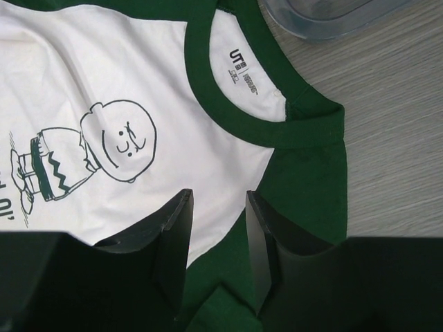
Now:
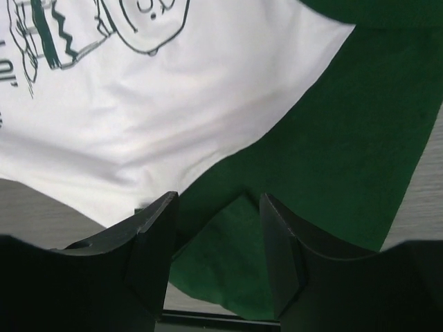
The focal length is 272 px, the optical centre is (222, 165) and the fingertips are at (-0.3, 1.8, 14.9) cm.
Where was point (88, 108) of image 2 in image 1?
[79, 230]
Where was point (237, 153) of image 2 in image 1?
[209, 251]
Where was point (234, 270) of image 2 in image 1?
out of view
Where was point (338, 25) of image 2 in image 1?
[263, 148]
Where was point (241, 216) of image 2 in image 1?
[221, 307]
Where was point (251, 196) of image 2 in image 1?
[227, 286]
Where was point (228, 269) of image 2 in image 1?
out of view
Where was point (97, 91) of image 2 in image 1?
[87, 216]
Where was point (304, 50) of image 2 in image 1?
[245, 166]
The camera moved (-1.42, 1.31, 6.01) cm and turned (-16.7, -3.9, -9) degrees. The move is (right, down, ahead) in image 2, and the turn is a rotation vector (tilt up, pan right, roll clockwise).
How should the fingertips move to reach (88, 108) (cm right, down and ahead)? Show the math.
Match in image 1: (79, 230)
Lens distortion: small, but the point shifts too little to triangulate reliably
Estimated depth ~ 26.7 cm
Right of the camera = (x - centre x) * depth / focal length = (88 - 222) * 26.7 / 272 = -13.2 cm
Down from the camera = (y - centre y) * depth / focal length = (108 - 165) * 26.7 / 272 = -5.6 cm
Offset = (right, down, depth) - fingertips = (-13.2, -5.6, 26.7) - (-0.3, 1.8, 14.9) = (-12.9, -7.4, 11.8) cm
Between the fingers? no
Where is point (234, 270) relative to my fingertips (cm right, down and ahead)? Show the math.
Match in image 1: out of view, so can't triangulate
Estimated depth ~ 24.9 cm
Right of the camera = (x - centre x) * depth / focal length = (234 - 222) * 24.9 / 272 = 1.1 cm
Down from the camera = (y - centre y) * depth / focal length = (270 - 165) * 24.9 / 272 = 9.6 cm
Offset = (right, down, depth) - fingertips = (1.1, 9.6, 24.9) - (-0.3, 1.8, 14.9) = (1.4, 7.8, 10.0) cm
Between the fingers? no
